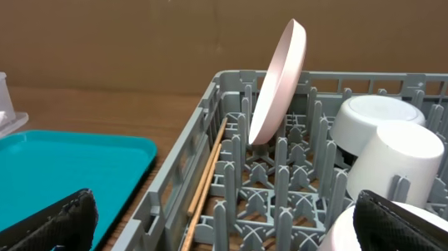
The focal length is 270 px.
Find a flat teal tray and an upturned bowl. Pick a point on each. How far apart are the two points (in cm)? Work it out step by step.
Flat teal tray: at (44, 165), depth ≈ 42.4 cm
Upturned bowl: at (372, 119), depth ≈ 32.6 cm
Gap in the image plane ≈ 47.1 cm
Depth gap = 42.4 − 32.6 = 9.8 cm
Straight-line distance = √(gap in the image plane² + depth gap²) = √(47.1² + 9.8²) = 48.1 cm
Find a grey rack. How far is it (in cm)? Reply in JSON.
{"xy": [177, 189], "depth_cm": 27.8}
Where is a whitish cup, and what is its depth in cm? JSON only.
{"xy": [397, 160], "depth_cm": 24.4}
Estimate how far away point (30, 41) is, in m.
0.71
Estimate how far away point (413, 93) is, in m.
0.45
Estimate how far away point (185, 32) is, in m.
0.60
